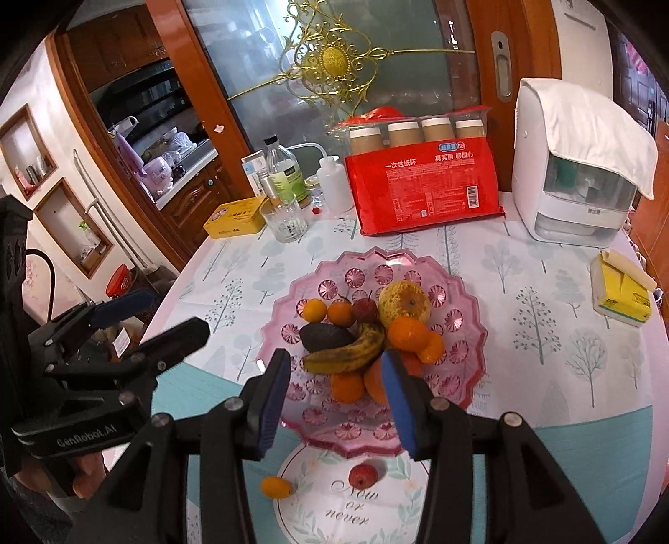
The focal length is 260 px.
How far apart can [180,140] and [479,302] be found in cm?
185.6

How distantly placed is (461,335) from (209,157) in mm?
1762

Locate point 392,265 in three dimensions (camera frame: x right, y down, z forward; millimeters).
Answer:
(82, -32, 363)

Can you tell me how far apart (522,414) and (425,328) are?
18.4cm

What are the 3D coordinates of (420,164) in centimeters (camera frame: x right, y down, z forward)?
(14.3, -21.0, 38.1)

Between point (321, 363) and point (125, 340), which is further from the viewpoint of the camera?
point (125, 340)

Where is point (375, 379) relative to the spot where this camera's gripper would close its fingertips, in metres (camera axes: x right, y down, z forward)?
(0.043, 0.064, 0.137)

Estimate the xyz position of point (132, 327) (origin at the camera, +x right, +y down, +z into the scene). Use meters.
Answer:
(-1.301, 0.252, 1.241)

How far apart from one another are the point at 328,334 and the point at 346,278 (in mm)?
101

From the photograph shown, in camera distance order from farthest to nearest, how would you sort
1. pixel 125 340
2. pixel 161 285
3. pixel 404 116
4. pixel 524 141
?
pixel 161 285 → pixel 125 340 → pixel 404 116 → pixel 524 141

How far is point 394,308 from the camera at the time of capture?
29.8 cm

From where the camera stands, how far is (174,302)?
54.1 cm

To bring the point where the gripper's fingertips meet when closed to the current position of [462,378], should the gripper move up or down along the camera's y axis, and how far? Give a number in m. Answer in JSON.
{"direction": "down", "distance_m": 0.061}

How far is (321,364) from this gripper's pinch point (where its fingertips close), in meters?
0.14

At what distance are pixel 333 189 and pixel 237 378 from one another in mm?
419

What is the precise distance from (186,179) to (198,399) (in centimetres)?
139.6

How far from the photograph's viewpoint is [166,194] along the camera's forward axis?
45.15 inches

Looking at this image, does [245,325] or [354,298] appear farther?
[245,325]

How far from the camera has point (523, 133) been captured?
0.958ft

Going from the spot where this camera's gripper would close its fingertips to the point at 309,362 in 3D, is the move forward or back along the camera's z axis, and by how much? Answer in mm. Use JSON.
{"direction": "forward", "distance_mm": 135}

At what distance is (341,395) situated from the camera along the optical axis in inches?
11.01

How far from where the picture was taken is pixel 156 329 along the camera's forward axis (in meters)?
0.50

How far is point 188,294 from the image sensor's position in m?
0.54

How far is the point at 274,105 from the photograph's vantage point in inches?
20.19

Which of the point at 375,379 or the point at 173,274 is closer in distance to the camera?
the point at 375,379

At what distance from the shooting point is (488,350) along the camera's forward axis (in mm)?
296

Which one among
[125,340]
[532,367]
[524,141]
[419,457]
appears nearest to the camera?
[419,457]
